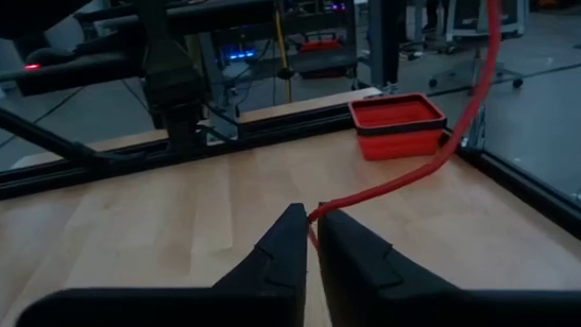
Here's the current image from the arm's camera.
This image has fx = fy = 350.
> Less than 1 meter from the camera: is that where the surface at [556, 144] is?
No
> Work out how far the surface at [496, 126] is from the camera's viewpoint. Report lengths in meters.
Roughly 2.174 meters
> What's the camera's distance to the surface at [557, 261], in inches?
Roughly 11.3 inches
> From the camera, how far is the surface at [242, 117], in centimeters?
Roughly 66.8 centimeters
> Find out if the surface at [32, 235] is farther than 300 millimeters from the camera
Yes
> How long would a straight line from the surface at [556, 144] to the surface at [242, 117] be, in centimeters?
Roughly 197.3 centimeters
